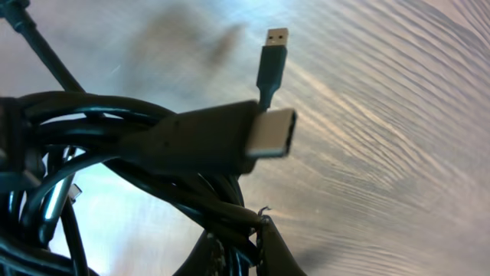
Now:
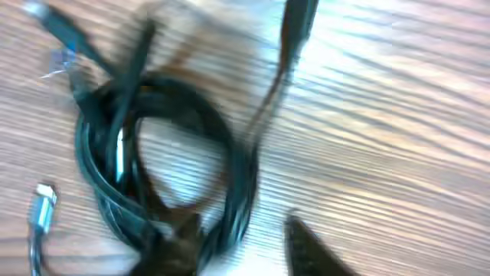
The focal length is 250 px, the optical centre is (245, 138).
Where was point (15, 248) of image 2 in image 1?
out of view
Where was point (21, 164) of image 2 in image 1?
out of view
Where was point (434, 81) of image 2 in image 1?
[290, 69]
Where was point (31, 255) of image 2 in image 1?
out of view
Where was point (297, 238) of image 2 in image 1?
on the gripper
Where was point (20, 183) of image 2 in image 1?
out of view
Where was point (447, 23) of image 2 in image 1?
[303, 36]
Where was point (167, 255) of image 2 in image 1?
on the gripper
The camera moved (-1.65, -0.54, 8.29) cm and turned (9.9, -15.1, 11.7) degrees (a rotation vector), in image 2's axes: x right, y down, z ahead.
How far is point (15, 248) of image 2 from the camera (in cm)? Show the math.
Match in image 1: out of view, so can't triangulate
Depth ≈ 17.1 cm
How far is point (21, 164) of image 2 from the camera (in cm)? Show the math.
Match in image 1: out of view, so can't triangulate
Depth ≈ 15.4 cm
